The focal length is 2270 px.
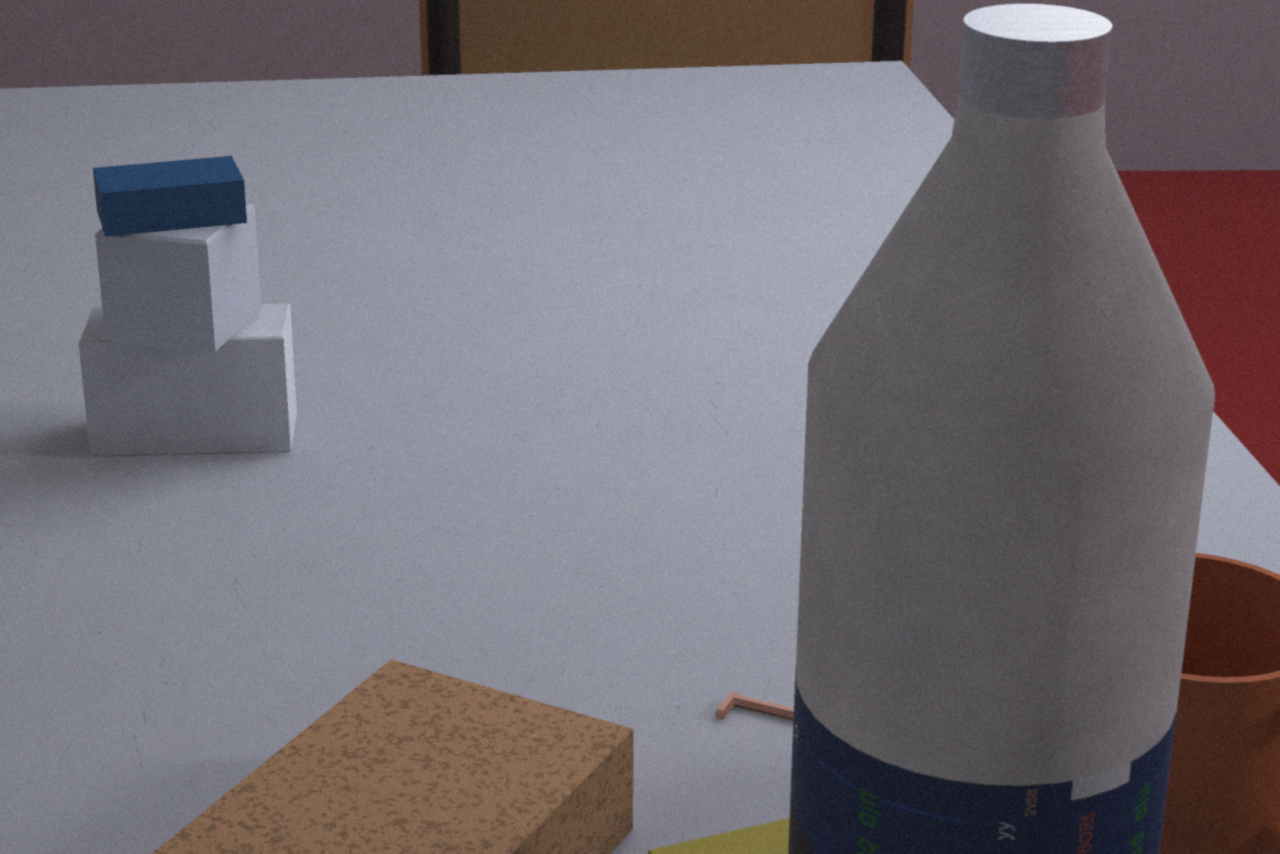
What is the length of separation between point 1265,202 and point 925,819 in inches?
126.30

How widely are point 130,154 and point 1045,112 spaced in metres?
1.015

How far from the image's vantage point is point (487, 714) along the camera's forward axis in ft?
2.400

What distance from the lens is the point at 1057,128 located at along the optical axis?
0.459 metres

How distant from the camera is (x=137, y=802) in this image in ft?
2.477

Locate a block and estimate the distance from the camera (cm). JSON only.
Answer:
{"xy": [169, 195], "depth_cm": 94.6}

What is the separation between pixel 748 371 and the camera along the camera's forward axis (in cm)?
108.9

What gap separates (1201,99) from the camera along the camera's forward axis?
3.637 metres

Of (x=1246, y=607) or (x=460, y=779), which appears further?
(x=1246, y=607)

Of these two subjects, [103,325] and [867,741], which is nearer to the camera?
[867,741]

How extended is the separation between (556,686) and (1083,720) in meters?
0.361

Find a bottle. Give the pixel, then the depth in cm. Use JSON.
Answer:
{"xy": [1000, 490], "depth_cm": 46.1}

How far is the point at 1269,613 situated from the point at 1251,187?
2.997 metres

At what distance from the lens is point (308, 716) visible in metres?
0.804

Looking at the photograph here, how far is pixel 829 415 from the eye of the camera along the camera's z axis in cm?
48.3

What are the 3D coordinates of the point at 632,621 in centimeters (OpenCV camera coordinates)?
(-0.3, 7.4, 86.8)

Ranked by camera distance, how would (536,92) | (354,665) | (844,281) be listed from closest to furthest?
1. (354,665)
2. (844,281)
3. (536,92)

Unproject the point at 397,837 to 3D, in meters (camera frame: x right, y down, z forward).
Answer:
(-0.071, 0.121, 0.669)

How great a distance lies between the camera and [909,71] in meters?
1.568
